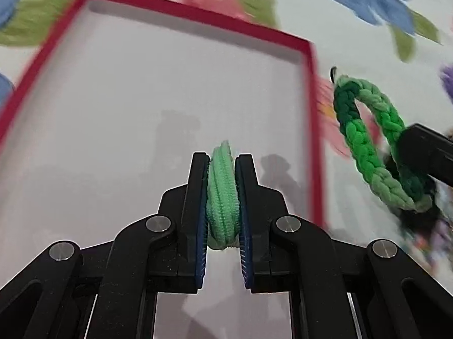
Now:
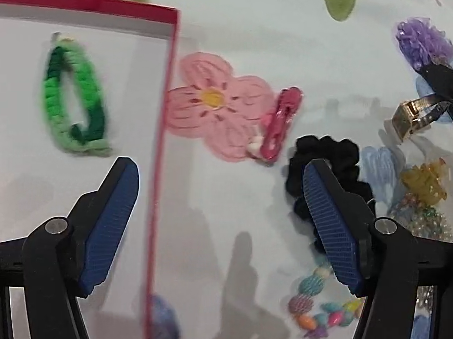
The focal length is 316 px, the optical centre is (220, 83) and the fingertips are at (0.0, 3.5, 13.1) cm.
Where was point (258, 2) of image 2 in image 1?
[351, 41]
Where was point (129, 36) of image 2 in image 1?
[264, 57]
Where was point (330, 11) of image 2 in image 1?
[397, 54]
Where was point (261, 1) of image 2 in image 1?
[353, 41]
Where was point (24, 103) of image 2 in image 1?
[178, 101]
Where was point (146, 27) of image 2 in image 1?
[281, 52]
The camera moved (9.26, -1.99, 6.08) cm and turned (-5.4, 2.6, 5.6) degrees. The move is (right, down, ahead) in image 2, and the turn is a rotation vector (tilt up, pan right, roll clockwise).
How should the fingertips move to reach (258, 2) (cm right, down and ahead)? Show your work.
Same point in image 1: (351, 41)
Lens distortion: too large to triangulate
Depth by eye ≈ 27.6 cm
Right of the camera ≈ 3.3 cm
Down from the camera ≈ -7.3 cm
Offset = (right, down, depth) - fingertips = (3.3, -7.3, 27.6) - (0.0, 3.5, 13.1) = (3.3, -10.8, 14.5) cm
Would the fingertips close on that exact spot? no
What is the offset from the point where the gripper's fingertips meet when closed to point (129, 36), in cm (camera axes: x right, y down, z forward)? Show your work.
Same point in image 1: (264, 57)
Lens distortion: small
With the camera's turn undone = (264, 57) rotated by (5.4, -2.6, -5.6) degrees = (246, 23)
Shift in x = 246 - 129 = 117 px
Pixels from centre = 246 - 220 = 26 px
Depth = (focal length * move right - pixels from centre * move ahead) / shift = (316 * 9.26 - 26 * 6.08) / 117 = (2926.16 - 158.08) / 117 = 2768.08 / 117 = 23.7 cm
Right of the camera ≈ -7.1 cm
Down from the camera ≈ -3.7 cm
Offset = (right, down, depth) - fingertips = (-7.1, -3.7, 23.7) - (0.0, 3.5, 13.1) = (-7.1, -7.2, 10.6) cm
Would the fingertips close on that exact spot? no
